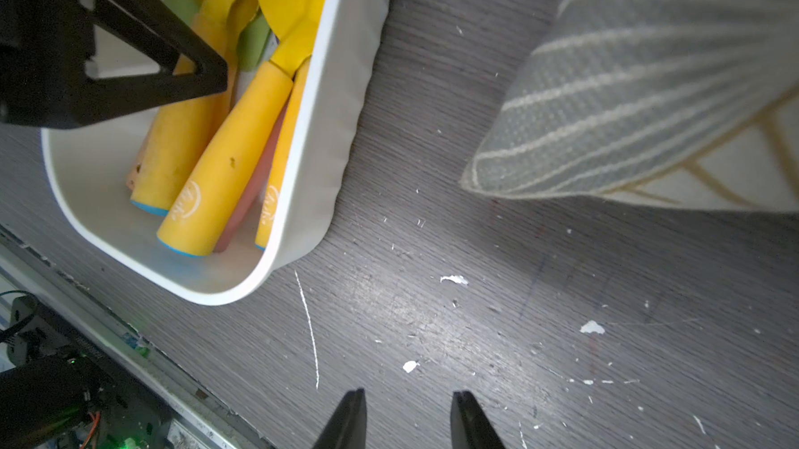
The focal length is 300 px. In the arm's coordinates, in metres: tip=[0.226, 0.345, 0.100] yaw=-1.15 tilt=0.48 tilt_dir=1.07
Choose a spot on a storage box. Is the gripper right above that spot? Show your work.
Storage box: pixel (90, 154)
Spot straight below the gripper: (463, 314)
Error right in the picture ≈ -0.220 m
Error up in the picture ≈ 0.086 m
Picture right, in the arm's axes = (cos(yaw), sin(yaw)) = (cos(-1.15), sin(-1.15)) = (0.408, -0.913)
Picture up, in the arm's axes = (-sin(yaw), cos(yaw)) = (0.913, 0.408)
Move = error right * picture right + error up * picture up = -0.220 * (0.408, -0.913) + 0.086 * (0.913, 0.408) = (-0.011, 0.236) m
Target = tip + move = (0.226, 0.345) + (-0.011, 0.236) = (0.215, 0.581) m
Distance to move = sqrt((-0.011)^2 + 0.236^2) = 0.236 m
Lined up (within 0.02 m)? 0.236 >= 0.02, so no
